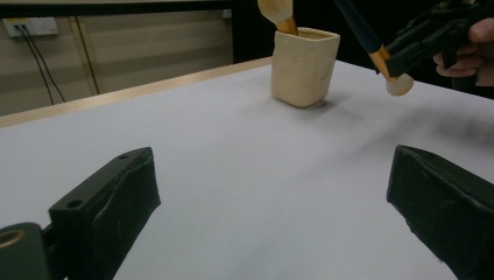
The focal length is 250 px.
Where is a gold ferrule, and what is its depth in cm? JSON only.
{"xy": [380, 56], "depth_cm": 28.4}
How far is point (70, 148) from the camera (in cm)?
29.4
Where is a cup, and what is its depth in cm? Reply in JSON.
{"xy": [305, 51], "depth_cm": 36.1}
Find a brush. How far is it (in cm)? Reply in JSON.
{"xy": [399, 84], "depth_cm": 29.9}
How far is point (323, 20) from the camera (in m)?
1.051
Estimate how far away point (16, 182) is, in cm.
24.6
